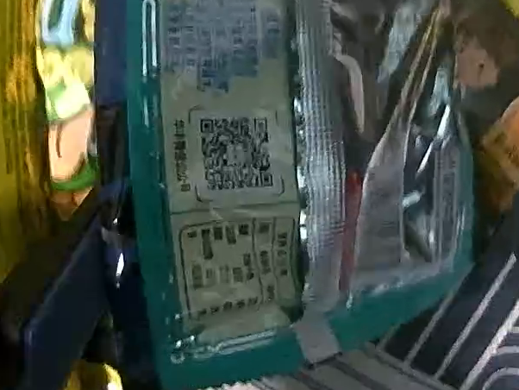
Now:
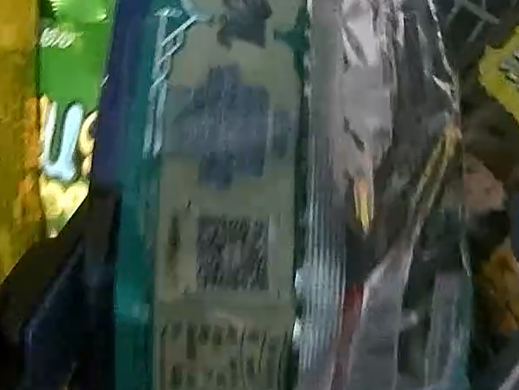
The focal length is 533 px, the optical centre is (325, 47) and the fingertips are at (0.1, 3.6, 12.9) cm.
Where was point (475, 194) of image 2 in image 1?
[469, 72]
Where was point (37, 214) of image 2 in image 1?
[32, 87]
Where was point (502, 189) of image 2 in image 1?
[494, 65]
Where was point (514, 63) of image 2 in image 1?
out of view
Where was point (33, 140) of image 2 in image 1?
[30, 15]
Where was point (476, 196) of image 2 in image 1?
[470, 73]
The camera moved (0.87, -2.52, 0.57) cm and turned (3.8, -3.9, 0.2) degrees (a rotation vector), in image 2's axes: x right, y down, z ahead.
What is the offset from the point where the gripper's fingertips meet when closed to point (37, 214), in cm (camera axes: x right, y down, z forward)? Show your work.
Same point in image 1: (32, 87)
Lens distortion: too large to triangulate
Depth by eye ≈ 12.5 cm
Right of the camera ≈ -7.9 cm
Down from the camera ≈ 4.6 cm
Offset = (right, down, depth) − fingertips = (-7.9, 4.6, 12.5) − (0.1, 3.6, 12.9) = (-8.0, 1.0, -0.4) cm
Between the fingers? no
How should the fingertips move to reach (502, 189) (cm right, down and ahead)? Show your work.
Same point in image 1: (494, 65)
Lens distortion: too large to triangulate
Depth by eye ≈ 13.5 cm
Right of the camera ≈ 4.8 cm
Down from the camera ≈ 3.8 cm
Offset = (right, down, depth) − fingertips = (4.8, 3.8, 13.5) − (0.1, 3.6, 12.9) = (4.7, 0.2, 0.6) cm
Between the fingers? maybe
